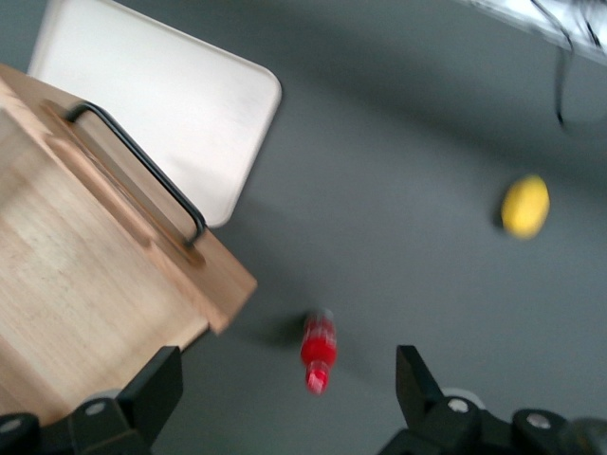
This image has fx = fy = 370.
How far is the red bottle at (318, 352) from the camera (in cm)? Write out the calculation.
Physical span ≈ 4.9 cm
Opposite edges: (301, 352), (336, 352)
Apparent span = 336 − 301 = 35 px
Distance from the camera = focal length × physical span / apparent span = 370 × 4.9 / 35 = 51.8 cm
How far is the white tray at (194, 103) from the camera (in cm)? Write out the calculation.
Physical span ≈ 39.0 cm
Opposite edges: (32, 57), (255, 155)
Apparent span = √((255 − 32)² + (155 − 57)²) = 244 px
Distance from the camera = focal length × physical span / apparent span = 370 × 39.0 / 244 = 59.1 cm
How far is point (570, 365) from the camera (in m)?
0.63
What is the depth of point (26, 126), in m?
0.27
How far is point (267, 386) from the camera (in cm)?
65.0
